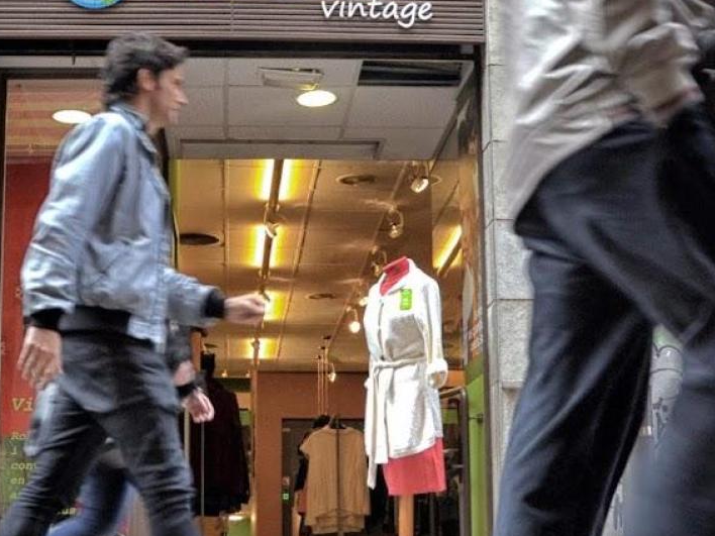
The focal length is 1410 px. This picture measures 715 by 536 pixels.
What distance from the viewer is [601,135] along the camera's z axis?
2.68m

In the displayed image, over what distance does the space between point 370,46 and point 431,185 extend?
3.10m

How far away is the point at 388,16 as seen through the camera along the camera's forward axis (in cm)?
814

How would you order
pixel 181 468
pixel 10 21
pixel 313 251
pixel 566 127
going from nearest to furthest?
pixel 566 127 → pixel 181 468 → pixel 10 21 → pixel 313 251

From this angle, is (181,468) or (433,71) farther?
(433,71)

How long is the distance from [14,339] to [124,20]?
6.38 feet

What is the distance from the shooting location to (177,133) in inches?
378

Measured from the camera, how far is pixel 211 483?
43.4 feet

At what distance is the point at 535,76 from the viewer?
9.23 ft

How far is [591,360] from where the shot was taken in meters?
2.76

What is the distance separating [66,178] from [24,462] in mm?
4120

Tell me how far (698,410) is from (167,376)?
2.16 metres

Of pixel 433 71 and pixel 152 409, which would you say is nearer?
pixel 152 409

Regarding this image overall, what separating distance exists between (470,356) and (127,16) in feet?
9.80

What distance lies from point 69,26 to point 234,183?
5496mm

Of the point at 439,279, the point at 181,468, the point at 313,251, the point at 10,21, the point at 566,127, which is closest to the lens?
the point at 566,127

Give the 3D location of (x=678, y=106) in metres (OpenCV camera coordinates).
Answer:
(0.58, -0.29, 2.66)

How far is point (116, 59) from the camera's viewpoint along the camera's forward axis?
4.64 metres

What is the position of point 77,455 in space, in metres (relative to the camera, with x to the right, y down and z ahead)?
(-0.89, 0.59, 4.39)

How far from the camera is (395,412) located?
8390mm

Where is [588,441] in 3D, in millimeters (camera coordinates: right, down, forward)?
(442, 336, 2766)

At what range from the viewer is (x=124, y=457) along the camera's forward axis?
13.7 feet

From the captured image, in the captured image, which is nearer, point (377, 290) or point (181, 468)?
point (181, 468)
